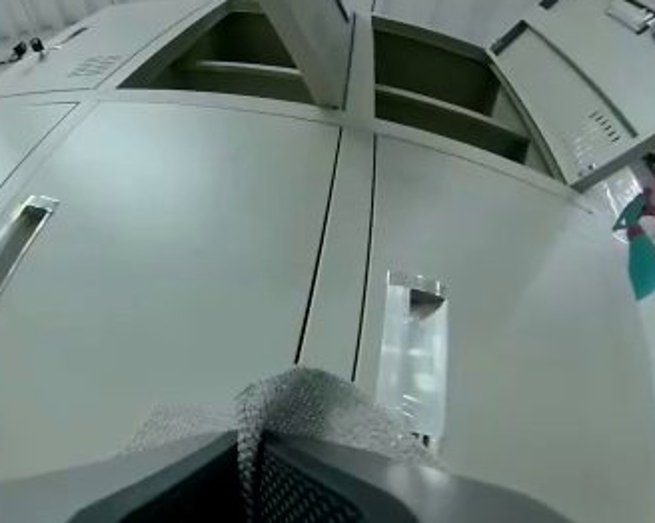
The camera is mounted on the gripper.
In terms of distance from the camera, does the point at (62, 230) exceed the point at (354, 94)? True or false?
False
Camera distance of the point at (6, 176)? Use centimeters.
17.7 cm
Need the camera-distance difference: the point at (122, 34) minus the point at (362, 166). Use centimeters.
11.7 cm
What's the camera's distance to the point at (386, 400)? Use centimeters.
15.3 cm
